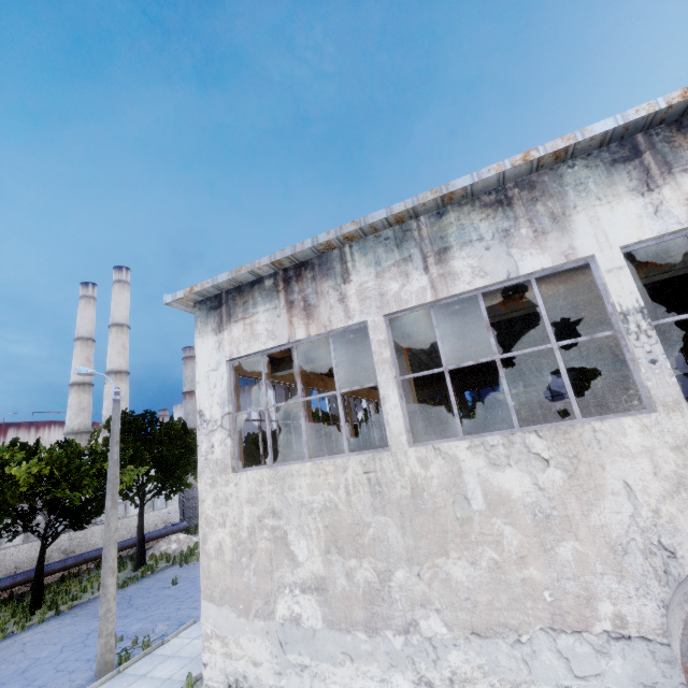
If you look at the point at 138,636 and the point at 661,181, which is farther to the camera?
the point at 138,636

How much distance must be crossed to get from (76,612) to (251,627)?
636 inches

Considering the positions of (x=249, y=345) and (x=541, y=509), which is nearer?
(x=541, y=509)

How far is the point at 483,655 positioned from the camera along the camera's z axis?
17.2 ft

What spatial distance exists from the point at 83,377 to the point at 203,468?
47765 mm

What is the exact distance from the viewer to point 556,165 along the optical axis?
630 cm

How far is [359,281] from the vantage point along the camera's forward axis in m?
7.44

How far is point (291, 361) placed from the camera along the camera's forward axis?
1115 cm

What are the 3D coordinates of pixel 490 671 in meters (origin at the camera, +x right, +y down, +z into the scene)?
(2.20, 4.91, 5.16)

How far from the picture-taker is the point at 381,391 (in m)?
6.73

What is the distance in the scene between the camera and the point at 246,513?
7367mm

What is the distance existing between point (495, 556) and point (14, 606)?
2413 cm

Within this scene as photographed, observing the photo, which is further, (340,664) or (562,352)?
(562,352)

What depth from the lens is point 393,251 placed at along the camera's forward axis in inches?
286

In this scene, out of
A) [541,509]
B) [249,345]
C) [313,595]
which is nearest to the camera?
[541,509]

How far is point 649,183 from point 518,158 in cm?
207

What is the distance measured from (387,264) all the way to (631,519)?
5.74 metres

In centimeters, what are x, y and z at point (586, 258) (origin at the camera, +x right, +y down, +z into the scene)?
(415, -146, 589)

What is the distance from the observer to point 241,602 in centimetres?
699

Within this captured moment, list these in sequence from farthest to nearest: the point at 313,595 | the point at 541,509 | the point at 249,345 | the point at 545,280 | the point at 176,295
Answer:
the point at 545,280 → the point at 176,295 → the point at 249,345 → the point at 313,595 → the point at 541,509

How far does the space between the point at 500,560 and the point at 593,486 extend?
71.6 inches

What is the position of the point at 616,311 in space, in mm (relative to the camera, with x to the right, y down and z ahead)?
(4360, -525, 5504)

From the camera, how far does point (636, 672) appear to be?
454cm
